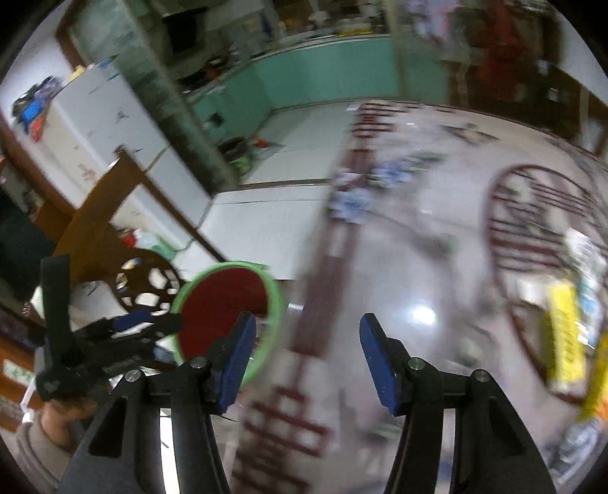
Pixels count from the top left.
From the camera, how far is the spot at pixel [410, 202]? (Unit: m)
0.297
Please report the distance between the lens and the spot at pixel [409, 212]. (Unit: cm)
28.9
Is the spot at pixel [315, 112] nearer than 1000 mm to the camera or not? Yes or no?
no
